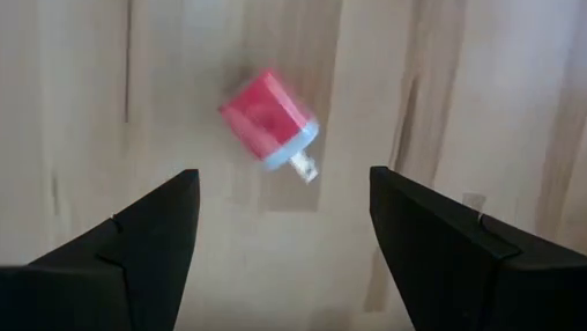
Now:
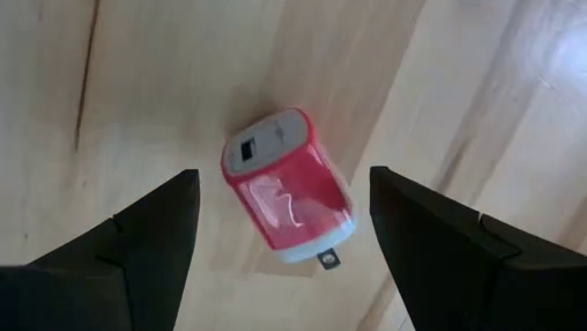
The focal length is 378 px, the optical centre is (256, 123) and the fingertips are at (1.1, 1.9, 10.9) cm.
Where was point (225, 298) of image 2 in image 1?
[249, 233]
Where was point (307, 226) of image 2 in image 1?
[276, 134]
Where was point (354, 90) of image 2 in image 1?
[310, 50]
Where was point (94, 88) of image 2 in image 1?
[134, 72]
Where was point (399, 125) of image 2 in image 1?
[354, 73]
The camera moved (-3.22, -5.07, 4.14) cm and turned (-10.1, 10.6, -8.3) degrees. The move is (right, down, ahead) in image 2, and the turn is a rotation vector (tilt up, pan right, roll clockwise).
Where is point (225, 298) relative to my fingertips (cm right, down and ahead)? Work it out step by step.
In image 1: (249, 233)
Lens distortion: small
Corrected for the turn = (249, 233) rotated by (10.1, -10.6, 8.3) degrees = (168, 158)
Parallax in y = 158 - 298 = -140 px
Pixels from centre = 158 - 123 = 35 px
Depth = (focal length * move down - pixels from centre * move ahead) / parallax = (378 * (-5.07) - 35 * 4.14) / (-140) = (-1916.46 - 144.9) / (-140) = -2061.36 / (-140) = 14.7 cm
Right of the camera = (x - centre x) * depth / focal length = (225 - 256) * 14.7 / 378 = -1.2 cm
Down from the camera = (y - centre y) * depth / focal length = (298 - 123) * 14.7 / 378 = 6.8 cm
Offset = (right, down, depth) - fingertips = (-1.2, 6.8, 14.7) - (1.1, 1.9, 10.9) = (-2.3, 4.9, 3.8) cm
Between the fingers? no
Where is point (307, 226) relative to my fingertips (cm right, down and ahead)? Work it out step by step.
In image 1: (276, 134)
Lens distortion: small
Corrected for the turn = (276, 134) rotated by (10.1, -10.6, 8.3) degrees = (209, 65)
Parallax in y = 65 - 226 = -161 px
Pixels from centre = 65 - 123 = -58 px
Depth = (focal length * move down - pixels from centre * move ahead) / parallax = (378 * (-5.07) - (-58) * 4.14) / (-161) = (-1916.46 - (-240.12)) / (-161) = -1676.34 / (-161) = 10.4 cm
Right of the camera = (x - centre x) * depth / focal length = (307 - 256) * 10.4 / 378 = 1.4 cm
Down from the camera = (y - centre y) * depth / focal length = (226 - 123) * 10.4 / 378 = 2.8 cm
Offset = (right, down, depth) - fingertips = (1.4, 2.8, 10.4) - (1.1, 1.9, 10.9) = (0.3, 0.9, -0.5) cm
Between the fingers? yes
